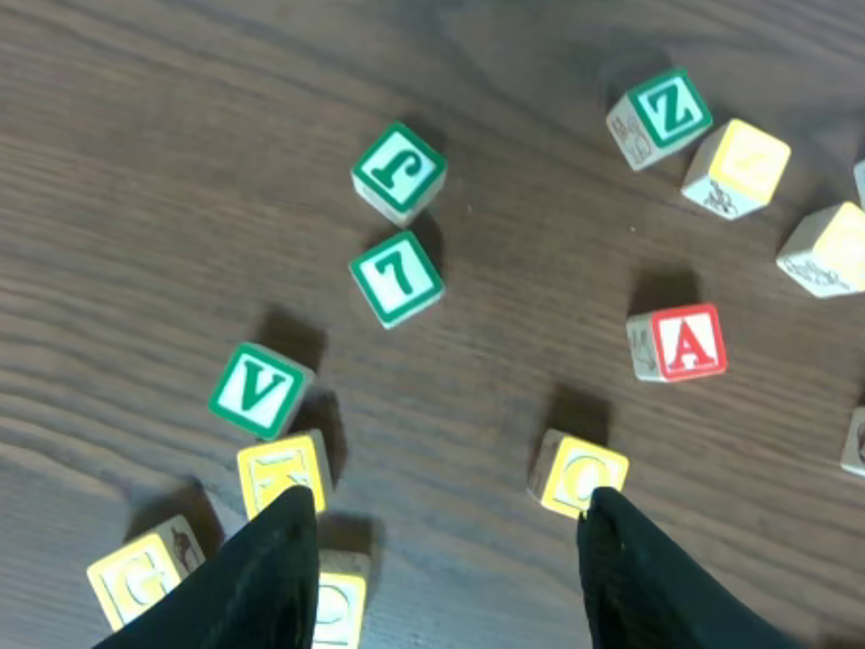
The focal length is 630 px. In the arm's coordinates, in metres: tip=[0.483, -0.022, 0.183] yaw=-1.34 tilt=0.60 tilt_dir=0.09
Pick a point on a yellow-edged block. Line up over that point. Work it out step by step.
Yellow-edged block: pixel (282, 464)
Where the gripper would land: (401, 434)
Error right in the picture ≈ -0.047 m
Error up in the picture ≈ -0.009 m
Picture right, in the arm's axes = (cos(yaw), sin(yaw)) = (cos(-1.34), sin(-1.34)) = (0.229, -0.973)
Picture up, in the arm's axes = (-sin(yaw), cos(yaw)) = (0.973, 0.229)
Move = error right × picture right + error up × picture up = -0.047 × (0.229, -0.973) + (-0.009) × (0.973, 0.229) = (-0.020, 0.044) m
Target = tip + move = (0.483, -0.022) + (-0.020, 0.044) = (0.463, 0.022) m
Length of the move = √((-0.020)² + 0.044²) = 0.048 m
Lined up already (within 0.02 m)? 0.048 ≥ 0.02, so no
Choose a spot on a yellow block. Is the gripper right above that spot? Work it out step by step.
Yellow block: pixel (854, 250)
Where the gripper would land: (401, 434)
Error right in the picture ≈ 0.196 m
Error up in the picture ≈ 0.081 m
Picture right, in the arm's axes = (cos(yaw), sin(yaw)) = (cos(-1.34), sin(-1.34)) = (0.229, -0.973)
Picture up, in the arm's axes = (-sin(yaw), cos(yaw)) = (0.973, 0.229)
Move = error right × picture right + error up × picture up = 0.196 × (0.229, -0.973) + 0.081 × (0.973, 0.229) = (0.124, -0.172) m
Target = tip + move = (0.483, -0.022) + (0.124, -0.172) = (0.607, -0.194) m
Length of the move = √(0.124² + (-0.172)²) = 0.212 m
Lined up (within 0.02 m)? 0.212 ≥ 0.02, so no
